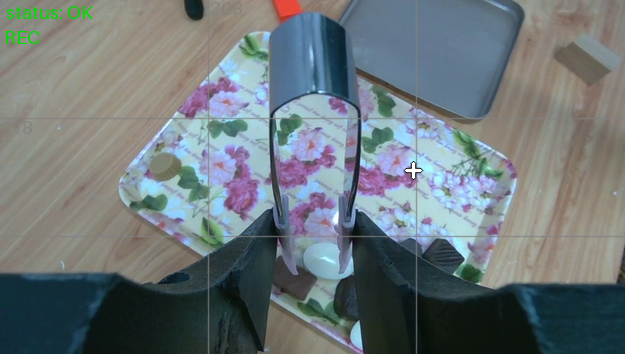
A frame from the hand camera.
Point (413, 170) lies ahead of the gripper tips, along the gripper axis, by 11 centimetres.
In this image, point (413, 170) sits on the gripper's right.
